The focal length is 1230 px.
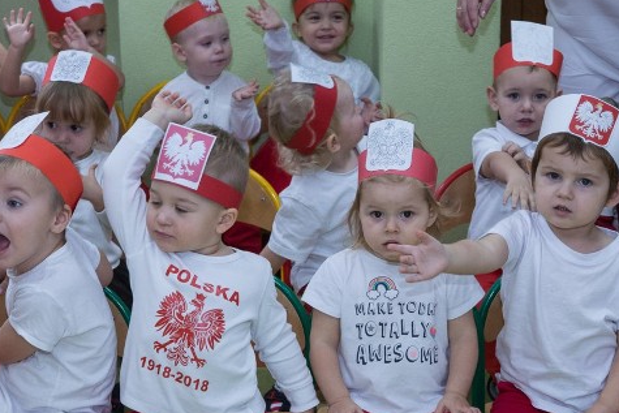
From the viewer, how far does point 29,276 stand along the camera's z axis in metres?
2.73

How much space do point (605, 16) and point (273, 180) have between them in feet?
4.14

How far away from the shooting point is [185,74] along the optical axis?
14.5ft

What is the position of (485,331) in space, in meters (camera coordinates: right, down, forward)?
(0.44, 0.31, 3.03)

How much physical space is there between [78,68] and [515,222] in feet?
4.78

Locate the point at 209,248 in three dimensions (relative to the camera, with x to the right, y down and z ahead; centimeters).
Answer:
(-23, 9, 278)

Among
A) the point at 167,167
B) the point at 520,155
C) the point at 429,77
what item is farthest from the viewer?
the point at 429,77

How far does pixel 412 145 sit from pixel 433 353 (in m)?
0.48

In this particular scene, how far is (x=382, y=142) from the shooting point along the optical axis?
112 inches

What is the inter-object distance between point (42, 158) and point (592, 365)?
133 centimetres

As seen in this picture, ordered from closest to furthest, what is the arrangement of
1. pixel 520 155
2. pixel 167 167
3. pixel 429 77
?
pixel 167 167 < pixel 520 155 < pixel 429 77

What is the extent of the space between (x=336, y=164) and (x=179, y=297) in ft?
2.92

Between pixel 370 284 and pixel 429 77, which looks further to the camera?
pixel 429 77

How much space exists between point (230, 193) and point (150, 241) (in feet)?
0.69

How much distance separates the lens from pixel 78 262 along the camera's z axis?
2790 millimetres

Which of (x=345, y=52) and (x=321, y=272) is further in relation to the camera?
(x=345, y=52)

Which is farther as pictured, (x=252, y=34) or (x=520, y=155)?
(x=252, y=34)

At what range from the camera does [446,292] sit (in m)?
2.84

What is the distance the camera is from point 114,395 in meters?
3.59

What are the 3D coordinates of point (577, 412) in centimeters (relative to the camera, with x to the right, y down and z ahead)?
(61, 47, 278)

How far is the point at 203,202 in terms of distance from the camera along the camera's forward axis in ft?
8.95

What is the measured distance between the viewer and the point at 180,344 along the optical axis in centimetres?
270

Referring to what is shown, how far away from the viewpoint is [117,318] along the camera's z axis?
9.55ft
